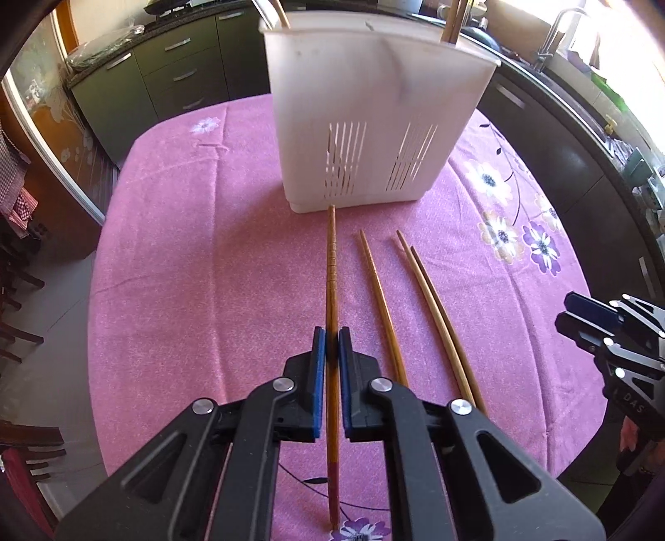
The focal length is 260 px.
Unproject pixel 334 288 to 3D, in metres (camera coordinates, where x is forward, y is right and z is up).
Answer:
(0.135, 0.002, -0.008)

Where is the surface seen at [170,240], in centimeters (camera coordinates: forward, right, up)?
(20.2, -14.7, 2.9)

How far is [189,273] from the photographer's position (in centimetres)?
19.1

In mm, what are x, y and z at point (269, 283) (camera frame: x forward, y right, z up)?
(193, -47, -8)

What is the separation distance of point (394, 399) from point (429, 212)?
7.92 inches

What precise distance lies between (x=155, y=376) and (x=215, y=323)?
0.233 feet

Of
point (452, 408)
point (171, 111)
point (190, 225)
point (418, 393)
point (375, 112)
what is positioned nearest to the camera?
point (452, 408)

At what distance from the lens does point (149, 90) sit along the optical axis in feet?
2.873

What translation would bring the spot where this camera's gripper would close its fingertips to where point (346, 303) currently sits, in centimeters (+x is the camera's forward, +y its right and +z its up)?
(5.9, 1.2, 1.2)

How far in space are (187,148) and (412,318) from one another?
1.025 ft

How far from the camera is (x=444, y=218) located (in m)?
0.228

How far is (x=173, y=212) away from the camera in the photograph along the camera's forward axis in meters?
0.214

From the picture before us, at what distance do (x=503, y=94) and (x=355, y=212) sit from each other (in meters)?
0.643

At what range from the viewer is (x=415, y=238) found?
21.7cm

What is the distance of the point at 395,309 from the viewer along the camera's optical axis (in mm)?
190

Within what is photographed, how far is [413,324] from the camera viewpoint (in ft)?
0.610

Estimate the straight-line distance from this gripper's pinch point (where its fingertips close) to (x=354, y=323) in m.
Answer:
0.057

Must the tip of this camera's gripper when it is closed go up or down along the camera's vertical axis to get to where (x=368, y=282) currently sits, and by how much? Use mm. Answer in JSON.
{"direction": "up", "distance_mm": 27}

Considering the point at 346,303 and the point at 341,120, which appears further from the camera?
the point at 346,303

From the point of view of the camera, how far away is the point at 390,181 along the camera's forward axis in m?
0.195

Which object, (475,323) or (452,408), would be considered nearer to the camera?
(452,408)

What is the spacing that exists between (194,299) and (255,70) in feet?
5.543

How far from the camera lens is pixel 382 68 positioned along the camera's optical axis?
3.88 inches

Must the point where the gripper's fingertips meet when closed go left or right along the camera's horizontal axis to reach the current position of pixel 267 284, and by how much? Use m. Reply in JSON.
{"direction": "left", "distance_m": 0.047}

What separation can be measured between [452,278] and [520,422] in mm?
154

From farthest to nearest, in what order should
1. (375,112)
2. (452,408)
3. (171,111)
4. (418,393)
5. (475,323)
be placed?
(171,111), (475,323), (418,393), (375,112), (452,408)

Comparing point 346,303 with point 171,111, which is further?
point 171,111
